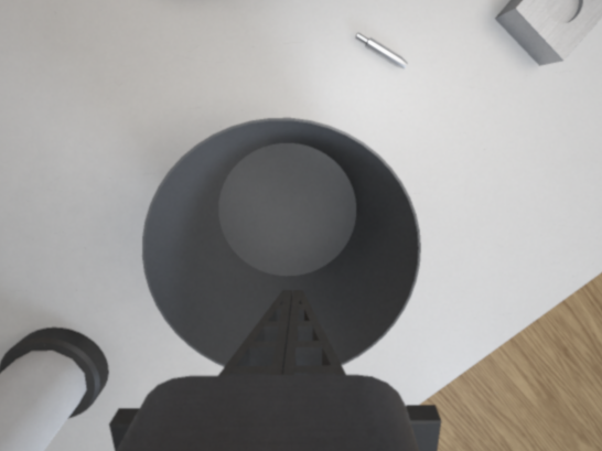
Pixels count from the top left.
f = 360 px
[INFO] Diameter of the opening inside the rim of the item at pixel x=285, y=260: 0.165 m
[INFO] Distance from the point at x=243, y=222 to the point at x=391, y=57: 0.189 m
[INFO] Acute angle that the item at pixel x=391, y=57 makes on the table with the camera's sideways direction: 28 degrees
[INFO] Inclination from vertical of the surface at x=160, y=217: 10 degrees
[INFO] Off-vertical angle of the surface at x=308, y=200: 90 degrees
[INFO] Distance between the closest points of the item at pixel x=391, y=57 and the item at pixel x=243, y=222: 0.088 m
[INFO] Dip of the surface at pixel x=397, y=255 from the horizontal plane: 80 degrees
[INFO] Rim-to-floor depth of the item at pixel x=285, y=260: 0.113 m
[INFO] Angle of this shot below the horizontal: 73 degrees
